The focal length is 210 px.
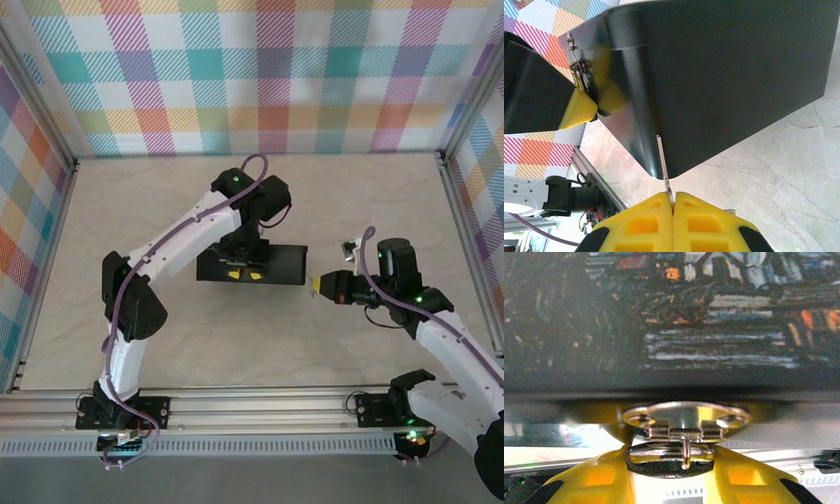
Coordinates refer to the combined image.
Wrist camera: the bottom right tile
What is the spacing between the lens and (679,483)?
15.19 inches

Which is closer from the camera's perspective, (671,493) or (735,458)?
(735,458)

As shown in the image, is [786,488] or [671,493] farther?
[671,493]

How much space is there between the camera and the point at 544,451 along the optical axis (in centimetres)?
33.3

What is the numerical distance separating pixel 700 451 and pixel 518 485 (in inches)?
16.04

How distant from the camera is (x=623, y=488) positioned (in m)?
0.061

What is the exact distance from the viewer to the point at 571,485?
0.060m

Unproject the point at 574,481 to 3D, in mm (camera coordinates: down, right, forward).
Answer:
(31, -29, 62)

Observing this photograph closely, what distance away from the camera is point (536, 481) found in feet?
1.146

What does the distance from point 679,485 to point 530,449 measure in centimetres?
26.5

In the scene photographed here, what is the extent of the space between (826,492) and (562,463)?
1.665 ft

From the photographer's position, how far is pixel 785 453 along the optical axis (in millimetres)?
340

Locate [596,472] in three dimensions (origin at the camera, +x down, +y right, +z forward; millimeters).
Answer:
(32, -25, 70)

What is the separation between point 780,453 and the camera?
0.339m

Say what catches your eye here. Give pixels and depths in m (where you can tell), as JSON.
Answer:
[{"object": "shiny hasp plate", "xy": [685, 416]}, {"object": "dark grey padlock", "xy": [661, 466], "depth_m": 0.079}, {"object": "starry-night lid", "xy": [661, 315]}]

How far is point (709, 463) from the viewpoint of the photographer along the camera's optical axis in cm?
7.6

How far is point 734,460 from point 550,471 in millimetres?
386

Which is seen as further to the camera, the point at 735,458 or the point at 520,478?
the point at 520,478
